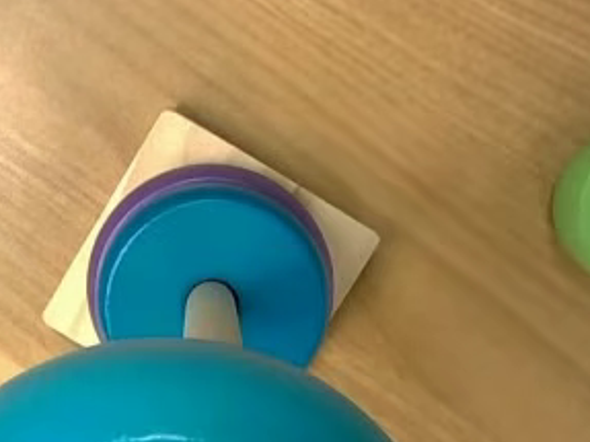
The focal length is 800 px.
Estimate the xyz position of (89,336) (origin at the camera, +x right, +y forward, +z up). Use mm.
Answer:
(-72, 273, -41)

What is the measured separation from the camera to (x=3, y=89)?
10.53 inches

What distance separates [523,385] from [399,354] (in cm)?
4.7

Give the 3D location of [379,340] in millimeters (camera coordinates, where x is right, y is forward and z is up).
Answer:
(29, 297, -43)

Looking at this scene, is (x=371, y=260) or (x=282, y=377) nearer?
(x=282, y=377)

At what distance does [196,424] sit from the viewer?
78 millimetres

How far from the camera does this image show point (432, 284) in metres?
0.297

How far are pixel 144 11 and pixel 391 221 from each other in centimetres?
11.4

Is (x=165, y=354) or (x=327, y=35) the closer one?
(x=165, y=354)

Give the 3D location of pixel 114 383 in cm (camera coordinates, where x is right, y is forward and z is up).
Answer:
(-1.9, 8.1, -1.7)

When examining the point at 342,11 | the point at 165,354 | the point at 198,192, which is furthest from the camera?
the point at 342,11

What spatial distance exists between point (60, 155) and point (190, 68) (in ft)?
0.179

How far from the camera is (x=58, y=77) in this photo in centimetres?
27.0

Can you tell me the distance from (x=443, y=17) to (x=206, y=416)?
0.232 metres

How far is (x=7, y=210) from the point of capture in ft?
0.895

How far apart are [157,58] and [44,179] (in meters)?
0.058

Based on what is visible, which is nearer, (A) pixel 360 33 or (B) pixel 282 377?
(B) pixel 282 377

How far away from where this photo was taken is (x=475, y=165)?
0.293m

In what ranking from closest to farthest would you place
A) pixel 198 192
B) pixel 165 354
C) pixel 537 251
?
pixel 165 354 → pixel 198 192 → pixel 537 251

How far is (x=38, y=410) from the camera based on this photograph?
0.079 m

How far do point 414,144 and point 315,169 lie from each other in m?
0.035

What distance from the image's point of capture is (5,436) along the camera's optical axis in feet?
0.256

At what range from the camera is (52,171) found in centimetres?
27.3
